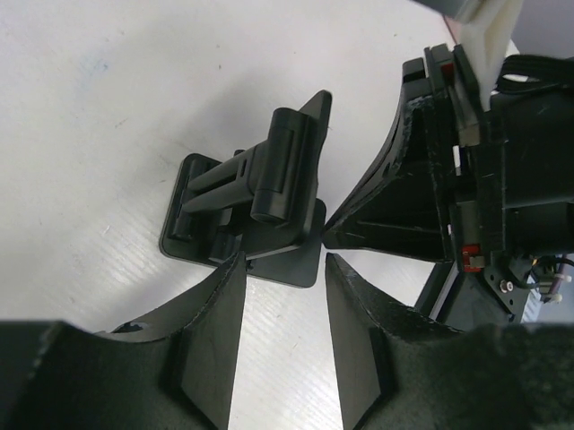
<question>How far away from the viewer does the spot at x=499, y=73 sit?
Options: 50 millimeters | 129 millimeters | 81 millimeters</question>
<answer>129 millimeters</answer>
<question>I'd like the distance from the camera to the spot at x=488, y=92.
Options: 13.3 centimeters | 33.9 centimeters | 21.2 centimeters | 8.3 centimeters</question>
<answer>13.3 centimeters</answer>
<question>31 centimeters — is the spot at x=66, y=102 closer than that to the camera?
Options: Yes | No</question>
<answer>Yes</answer>
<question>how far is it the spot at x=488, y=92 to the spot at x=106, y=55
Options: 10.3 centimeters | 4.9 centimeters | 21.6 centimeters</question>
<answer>21.6 centimeters</answer>
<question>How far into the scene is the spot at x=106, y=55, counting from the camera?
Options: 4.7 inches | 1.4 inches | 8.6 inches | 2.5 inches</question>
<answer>8.6 inches</answer>
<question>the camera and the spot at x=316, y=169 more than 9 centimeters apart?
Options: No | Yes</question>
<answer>Yes</answer>
